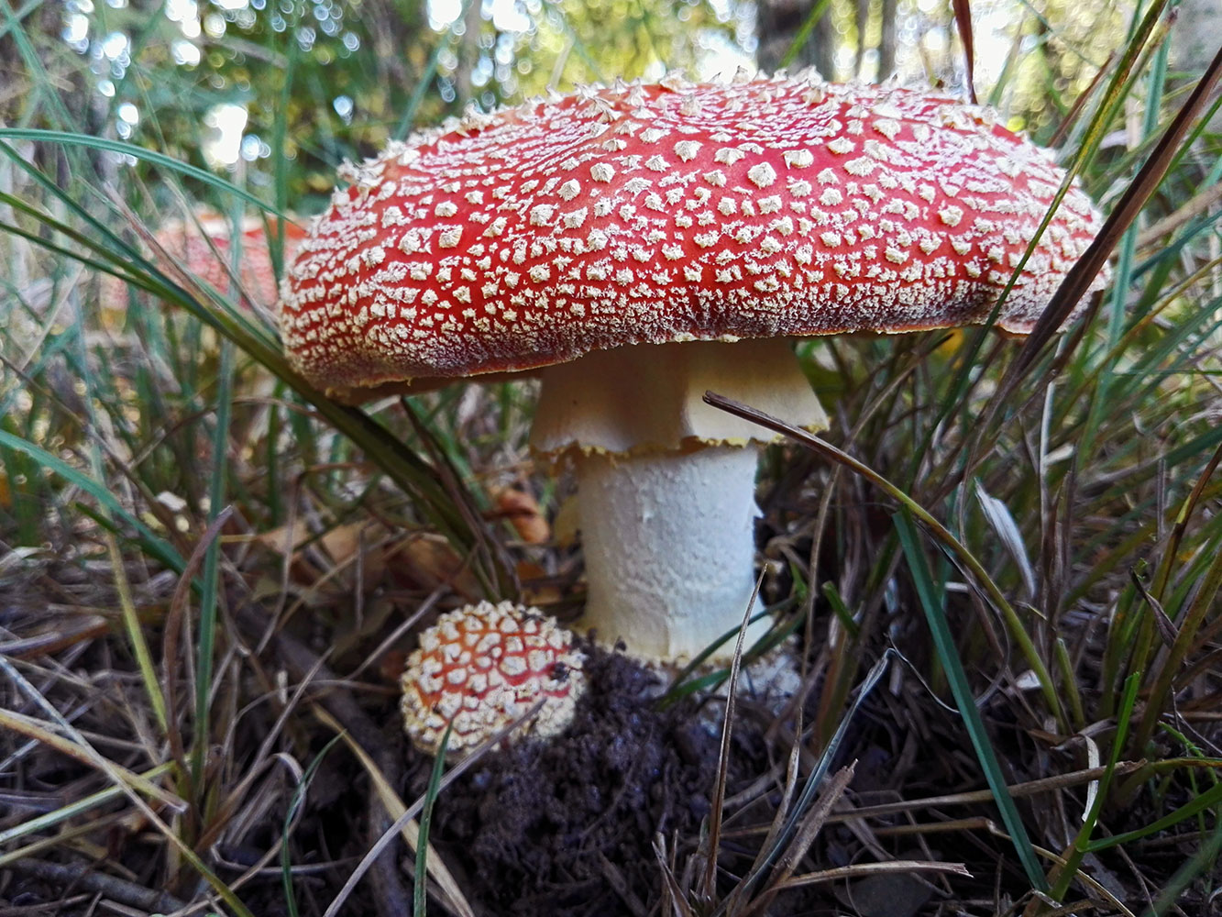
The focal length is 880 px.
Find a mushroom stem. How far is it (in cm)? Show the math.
Location: (667, 482)
Edge pixels: (655, 658), (677, 345)
Span in the image = sqrt((677 - 655)^2 + (658 - 345)^2) = 314 px
True span: about 6.8 cm
Depth = focal length * true span / span in the image = 880 * 6.8 / 314 = 19.1 cm
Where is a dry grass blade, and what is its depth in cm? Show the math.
Location: (723, 757)
Edge pixels: (704, 901), (760, 576)
Span in the image = sqrt((760 - 704)^2 + (901 - 576)^2) = 330 px
True span: about 4.7 cm
Depth = focal length * true span / span in the image = 880 * 4.7 / 330 = 12.5 cm
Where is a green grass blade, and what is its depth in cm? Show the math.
Location: (968, 697)
Edge pixels: (895, 513), (1038, 888)
Span in the image = sqrt((1038 - 895)^2 + (888 - 513)^2) = 401 px
True span: about 6.0 cm
Depth = focal length * true span / span in the image = 880 * 6.0 / 401 = 13.2 cm
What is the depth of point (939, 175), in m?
0.134
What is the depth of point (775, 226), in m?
0.127
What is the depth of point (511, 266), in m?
0.131
